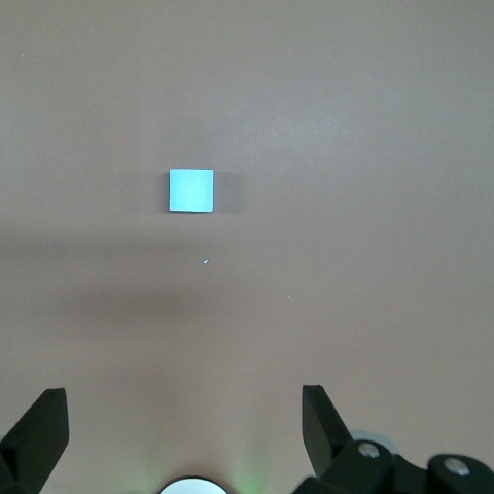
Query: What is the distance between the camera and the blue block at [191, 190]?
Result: It's 56 centimeters away.
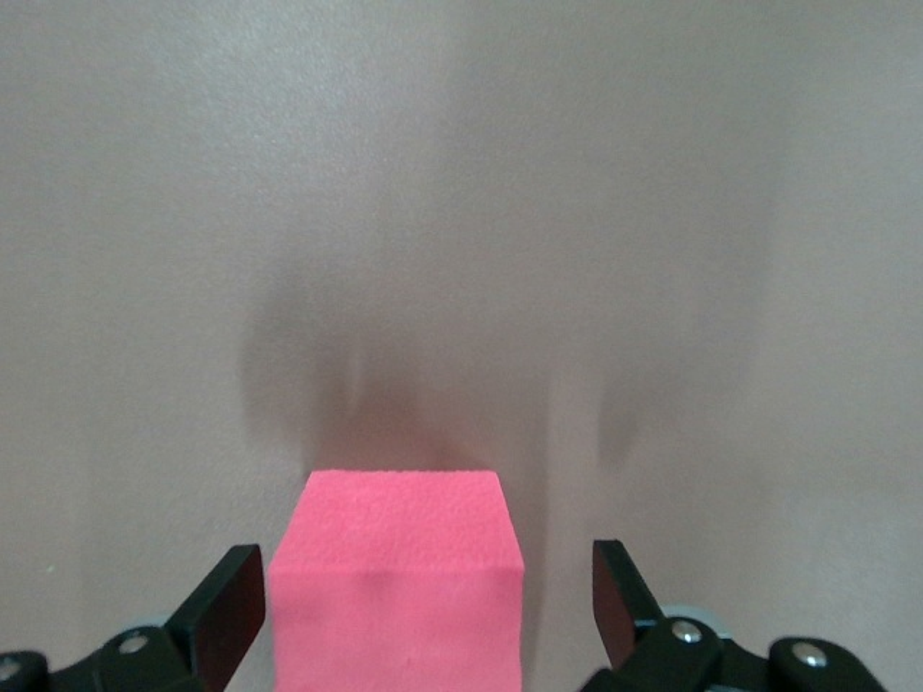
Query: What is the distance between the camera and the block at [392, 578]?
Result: It's 12 centimeters away.
